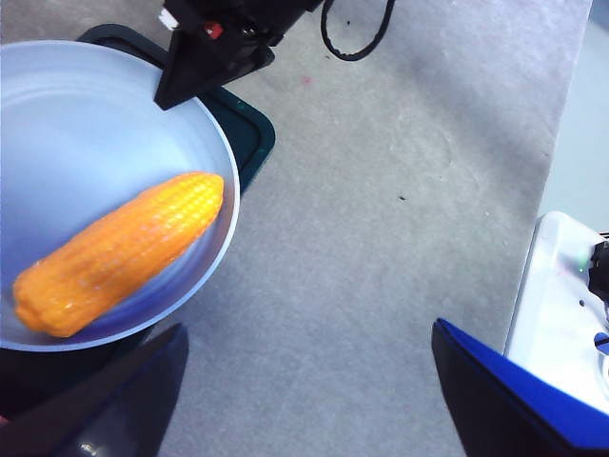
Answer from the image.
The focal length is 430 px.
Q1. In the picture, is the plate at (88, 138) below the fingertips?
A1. No.

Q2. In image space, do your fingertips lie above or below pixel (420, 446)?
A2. In the picture, the fingertips are above pixel (420, 446).

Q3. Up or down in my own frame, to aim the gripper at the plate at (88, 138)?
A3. Up.

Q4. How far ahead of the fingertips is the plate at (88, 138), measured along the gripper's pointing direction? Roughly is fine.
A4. Approximately 8 inches.

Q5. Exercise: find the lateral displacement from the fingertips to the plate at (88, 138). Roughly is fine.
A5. 6 inches to the left.

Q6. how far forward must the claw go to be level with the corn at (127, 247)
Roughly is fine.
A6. Approximately 5 inches.

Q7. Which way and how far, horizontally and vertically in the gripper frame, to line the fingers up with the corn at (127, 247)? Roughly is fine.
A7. 4 inches to the left, 1 inch down.

